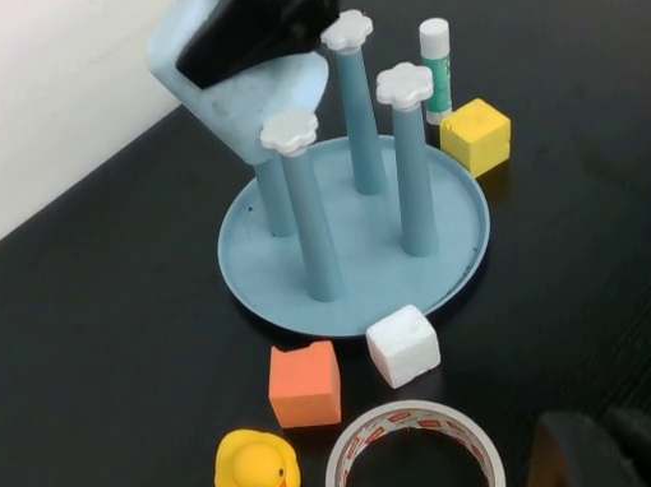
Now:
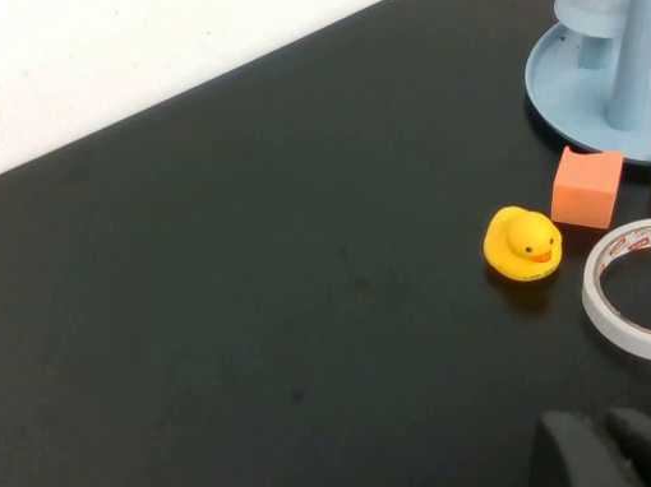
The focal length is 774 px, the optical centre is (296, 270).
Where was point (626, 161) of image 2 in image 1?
[338, 342]
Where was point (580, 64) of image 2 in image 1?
[272, 233]
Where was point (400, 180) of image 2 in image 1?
[108, 420]
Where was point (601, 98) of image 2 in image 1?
[299, 270]
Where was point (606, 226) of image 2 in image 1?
[338, 420]
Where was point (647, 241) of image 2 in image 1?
[382, 429]
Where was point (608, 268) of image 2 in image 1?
[351, 474]
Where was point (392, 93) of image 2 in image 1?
[82, 310]
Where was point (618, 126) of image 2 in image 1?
[322, 298]
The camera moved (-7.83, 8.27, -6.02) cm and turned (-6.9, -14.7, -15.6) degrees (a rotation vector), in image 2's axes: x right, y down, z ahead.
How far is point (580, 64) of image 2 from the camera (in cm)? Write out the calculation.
In image 1: (272, 233)
Lens distortion: small
Without the rotation = (272, 233) rotated by (6.9, 14.7, 15.6) degrees = (497, 159)
Shift in y = 159 - 64 = 95 px
Pixels from centre = 159 - 270 = -111 px
Depth = (focal length * move down - pixels from centre * move ahead) / shift = (774 * 8.27 - (-111) * (-6.02)) / 95 = (6400.98 - 668.22) / 95 = 5732.76 / 95 = 60.3 cm
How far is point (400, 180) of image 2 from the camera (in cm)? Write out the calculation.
In image 1: (108, 420)
Lens distortion: small
Without the rotation = (108, 420) rotated by (6.9, 14.7, 15.6) degrees = (290, 295)
Shift in y = 295 - 180 = 115 px
Pixels from centre = 295 - 270 = 25 px
Depth = (focal length * move down - pixels from centre * move ahead) / shift = (774 * 8.27 - 25 * (-6.02)) / 115 = (6400.98 - (-150.5)) / 115 = 6551.48 / 115 = 57.0 cm
